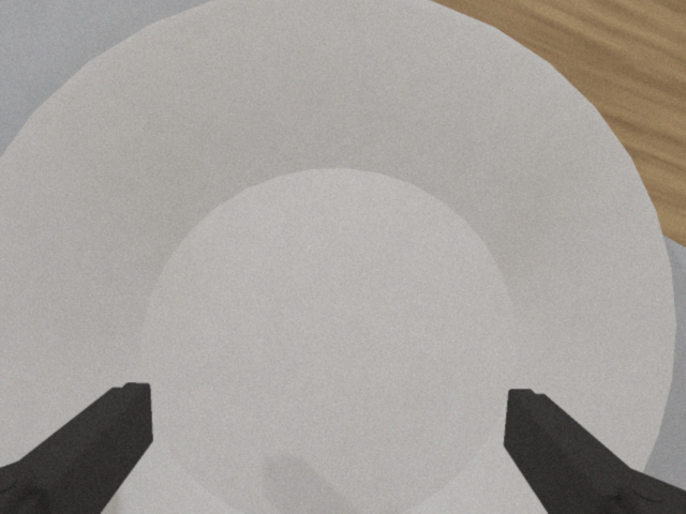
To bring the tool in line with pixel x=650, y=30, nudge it right.
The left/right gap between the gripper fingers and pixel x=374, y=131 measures 13mm right.
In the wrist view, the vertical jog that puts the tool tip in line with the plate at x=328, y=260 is 37mm up.
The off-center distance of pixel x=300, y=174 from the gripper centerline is 9mm left.
